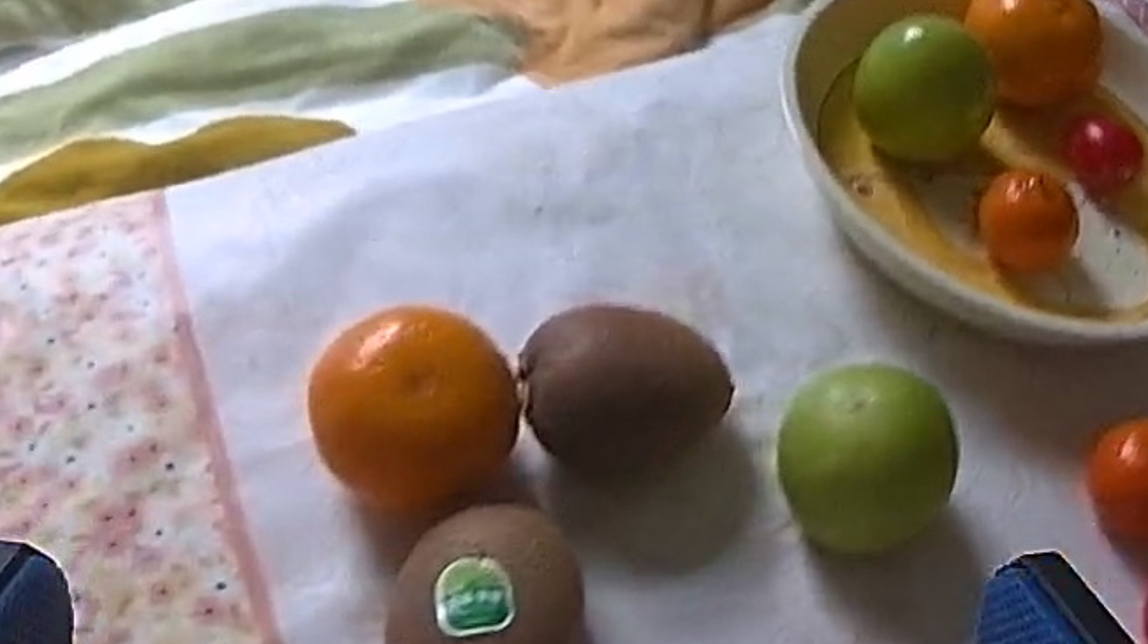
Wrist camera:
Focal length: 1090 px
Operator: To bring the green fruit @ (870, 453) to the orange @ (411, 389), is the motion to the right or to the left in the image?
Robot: left
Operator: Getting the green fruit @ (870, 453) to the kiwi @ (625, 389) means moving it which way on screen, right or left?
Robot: left
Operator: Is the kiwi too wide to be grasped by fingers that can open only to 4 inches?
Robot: no
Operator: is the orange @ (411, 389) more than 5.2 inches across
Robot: no
